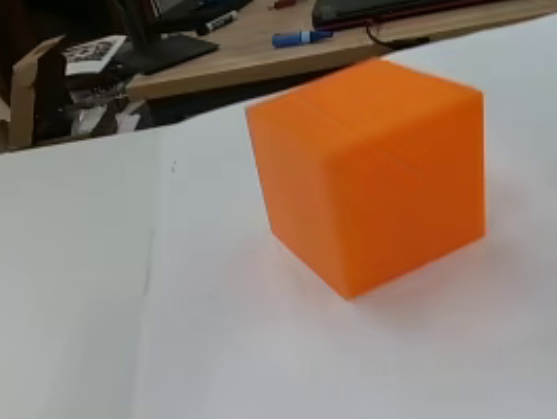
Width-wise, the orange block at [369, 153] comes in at 7.1 centimetres.
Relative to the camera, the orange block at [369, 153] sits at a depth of 16.6 centimetres.
